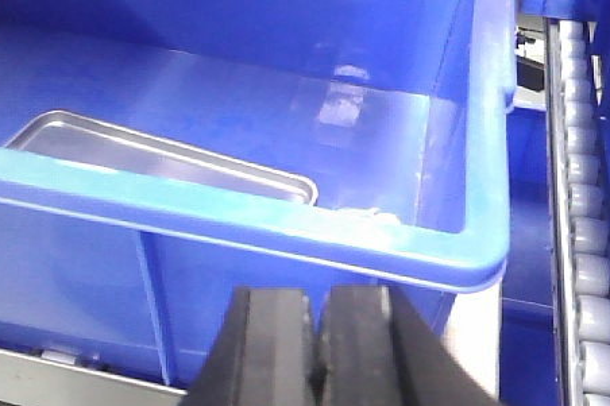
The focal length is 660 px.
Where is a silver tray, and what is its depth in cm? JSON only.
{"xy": [58, 132], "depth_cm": 53.3}
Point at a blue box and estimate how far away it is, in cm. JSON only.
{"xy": [313, 30], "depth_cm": 58.3}
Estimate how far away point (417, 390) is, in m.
0.084
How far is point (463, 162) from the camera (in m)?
0.298
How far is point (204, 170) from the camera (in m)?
0.513
